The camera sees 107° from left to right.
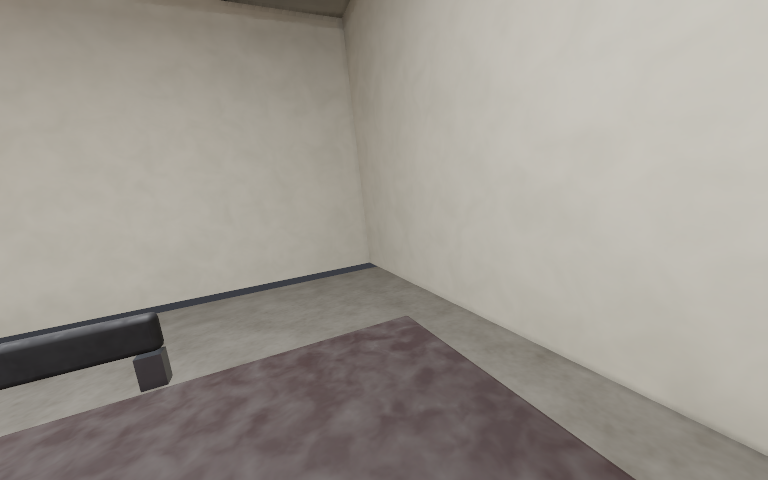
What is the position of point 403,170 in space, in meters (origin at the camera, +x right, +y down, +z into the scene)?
(0.238, -0.850, 3.490)

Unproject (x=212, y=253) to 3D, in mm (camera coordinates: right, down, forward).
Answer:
(-2480, 195, 4128)

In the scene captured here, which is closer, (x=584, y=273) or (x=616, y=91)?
(x=616, y=91)

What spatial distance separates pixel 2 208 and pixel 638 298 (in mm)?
5940

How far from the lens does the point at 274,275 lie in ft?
14.79

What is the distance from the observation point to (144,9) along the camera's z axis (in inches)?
139.72

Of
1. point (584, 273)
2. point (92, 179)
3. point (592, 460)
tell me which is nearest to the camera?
point (592, 460)

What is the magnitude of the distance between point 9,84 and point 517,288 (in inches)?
222.59

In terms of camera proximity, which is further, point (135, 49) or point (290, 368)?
point (135, 49)

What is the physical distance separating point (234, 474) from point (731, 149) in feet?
5.95

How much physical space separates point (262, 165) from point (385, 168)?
187.3cm

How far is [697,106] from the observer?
1170 mm

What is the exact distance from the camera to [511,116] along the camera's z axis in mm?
1979

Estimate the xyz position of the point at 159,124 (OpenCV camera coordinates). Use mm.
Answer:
(-2931, -1508, 3727)

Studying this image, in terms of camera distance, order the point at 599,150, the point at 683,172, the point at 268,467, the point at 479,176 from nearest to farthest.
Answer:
1. the point at 268,467
2. the point at 683,172
3. the point at 599,150
4. the point at 479,176

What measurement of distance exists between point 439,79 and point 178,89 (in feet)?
11.36

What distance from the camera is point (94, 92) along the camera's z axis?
3.44 m

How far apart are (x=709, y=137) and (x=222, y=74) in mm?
4892

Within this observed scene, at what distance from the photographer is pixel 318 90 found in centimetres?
448.3

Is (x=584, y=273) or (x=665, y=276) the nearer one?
(x=665, y=276)

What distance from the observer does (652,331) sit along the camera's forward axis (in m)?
1.43

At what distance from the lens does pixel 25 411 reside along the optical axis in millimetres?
1928

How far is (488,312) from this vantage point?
98.78 inches
